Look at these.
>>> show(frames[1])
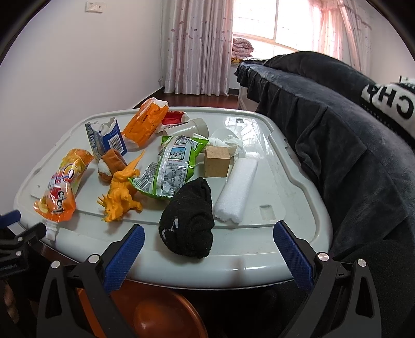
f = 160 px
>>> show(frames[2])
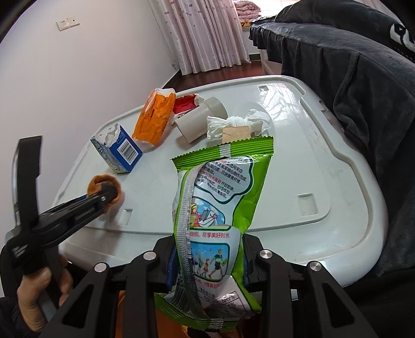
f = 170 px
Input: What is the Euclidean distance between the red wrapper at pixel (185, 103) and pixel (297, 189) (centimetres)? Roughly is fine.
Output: It comes to 25 centimetres.
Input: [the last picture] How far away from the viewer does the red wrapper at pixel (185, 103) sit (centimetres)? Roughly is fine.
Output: About 31 centimetres.
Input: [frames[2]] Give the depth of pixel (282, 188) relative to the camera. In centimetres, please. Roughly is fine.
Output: Pixel (282, 188) sits about 17 centimetres away.
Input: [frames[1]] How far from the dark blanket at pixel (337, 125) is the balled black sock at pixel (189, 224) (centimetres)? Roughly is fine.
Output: Looks like 26 centimetres.
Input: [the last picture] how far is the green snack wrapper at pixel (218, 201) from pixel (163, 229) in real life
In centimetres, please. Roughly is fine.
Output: Straight line: 12 centimetres.
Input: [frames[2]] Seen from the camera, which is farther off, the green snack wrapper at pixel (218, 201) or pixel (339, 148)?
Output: I think pixel (339, 148).
